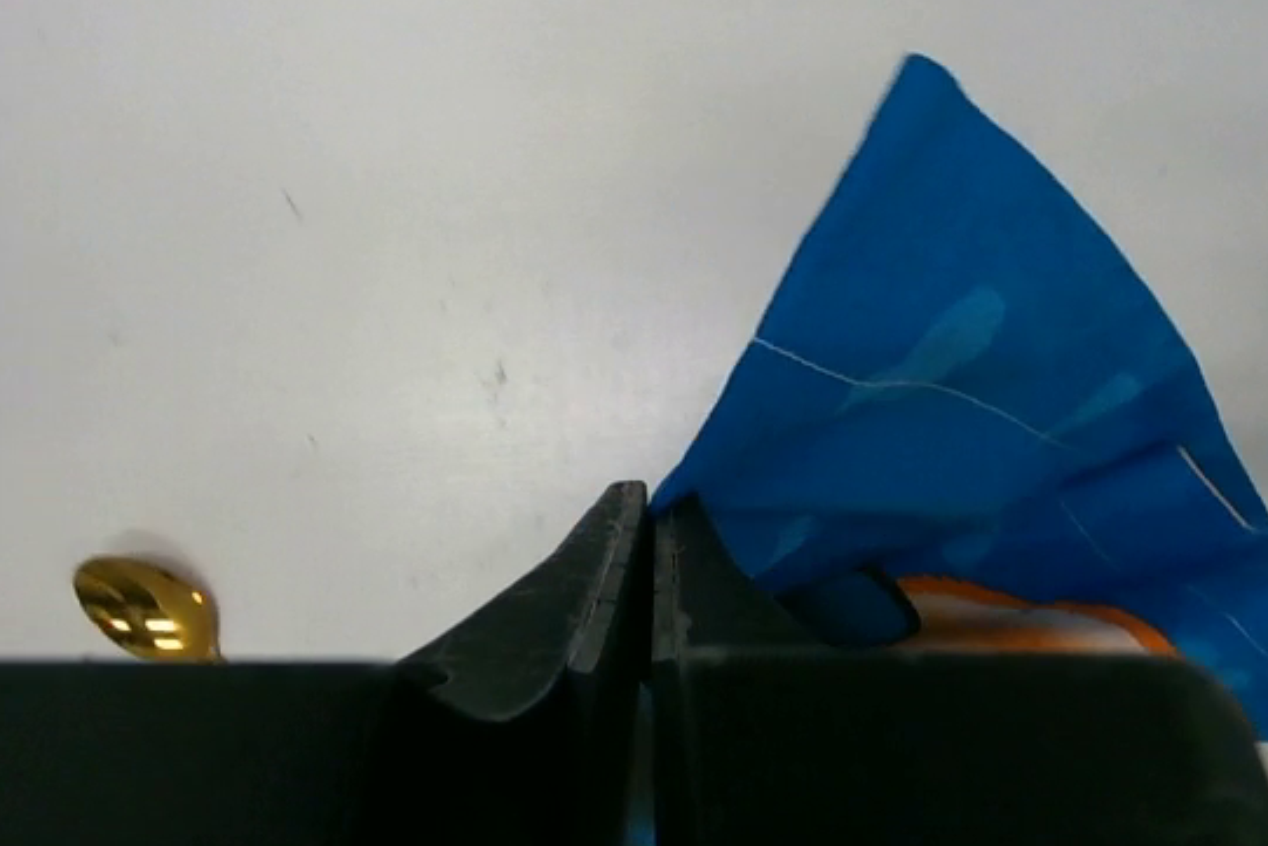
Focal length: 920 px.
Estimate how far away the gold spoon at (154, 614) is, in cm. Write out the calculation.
Physical size ~ 7.8 cm
Opposite edges: (75, 574), (217, 646)
Size in pixels = sqrt((217 - 75)**2 + (646 - 574)**2) = 159 px
Depth = focal length * physical size / size in pixels = 920 * 7.8 / 159 = 45.1 cm
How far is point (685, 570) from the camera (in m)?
0.102
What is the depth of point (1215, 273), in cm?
45.5
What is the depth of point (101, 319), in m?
0.459
